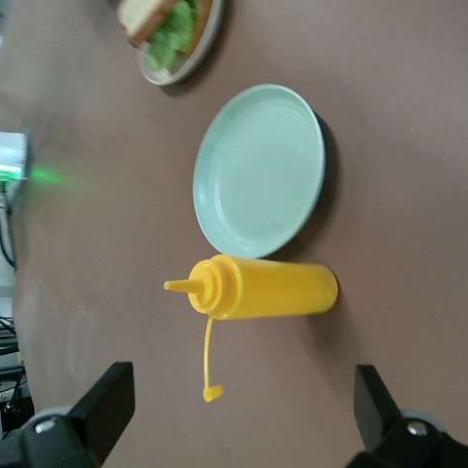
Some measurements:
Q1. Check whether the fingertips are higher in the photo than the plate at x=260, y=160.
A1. No.

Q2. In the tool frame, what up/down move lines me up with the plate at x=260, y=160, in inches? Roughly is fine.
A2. Up: 5 in.

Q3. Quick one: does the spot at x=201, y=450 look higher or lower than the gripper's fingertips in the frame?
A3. Lower.

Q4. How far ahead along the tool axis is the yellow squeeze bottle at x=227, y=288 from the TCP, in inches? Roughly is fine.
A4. About 3 in.

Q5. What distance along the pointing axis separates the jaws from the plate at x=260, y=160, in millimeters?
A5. About 294 mm.

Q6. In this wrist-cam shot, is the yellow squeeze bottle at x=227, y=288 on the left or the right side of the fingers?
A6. Left.

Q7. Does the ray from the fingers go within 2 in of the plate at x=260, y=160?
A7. No.

